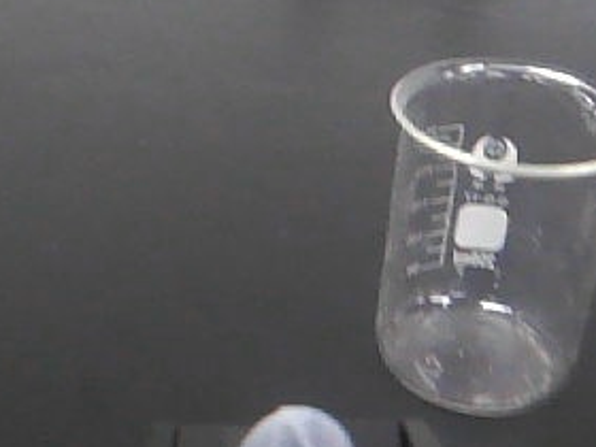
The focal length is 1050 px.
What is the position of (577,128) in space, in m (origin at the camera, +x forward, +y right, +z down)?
(0.329, 0.087, -0.030)

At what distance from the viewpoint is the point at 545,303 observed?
31.9cm

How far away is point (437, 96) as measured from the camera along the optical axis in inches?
13.43

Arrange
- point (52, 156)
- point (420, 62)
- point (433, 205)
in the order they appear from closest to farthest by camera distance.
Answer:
point (433, 205) < point (52, 156) < point (420, 62)

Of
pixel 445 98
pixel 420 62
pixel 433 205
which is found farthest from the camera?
pixel 420 62

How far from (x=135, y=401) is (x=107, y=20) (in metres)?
0.337

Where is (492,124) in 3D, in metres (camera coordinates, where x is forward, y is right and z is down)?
(0.348, 0.064, -0.033)

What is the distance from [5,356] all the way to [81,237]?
0.076m

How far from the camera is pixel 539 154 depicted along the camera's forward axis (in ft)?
1.122

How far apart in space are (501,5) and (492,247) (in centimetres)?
40.2

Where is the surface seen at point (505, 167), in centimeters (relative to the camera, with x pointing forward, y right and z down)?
(28.4, 5.6, -1.5)

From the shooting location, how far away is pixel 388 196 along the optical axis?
45.2 cm

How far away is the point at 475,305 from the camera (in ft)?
1.039

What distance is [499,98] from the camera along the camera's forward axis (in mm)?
344

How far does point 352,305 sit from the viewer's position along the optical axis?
1.248 ft

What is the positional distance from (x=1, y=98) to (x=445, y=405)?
29.0cm

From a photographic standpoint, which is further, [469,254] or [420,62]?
[420,62]

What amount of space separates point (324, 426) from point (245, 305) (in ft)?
0.897

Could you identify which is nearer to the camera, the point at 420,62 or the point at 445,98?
the point at 445,98

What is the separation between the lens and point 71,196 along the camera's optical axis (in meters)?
0.438

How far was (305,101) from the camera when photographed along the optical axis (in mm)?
533

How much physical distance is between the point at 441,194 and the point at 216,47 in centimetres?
31.8
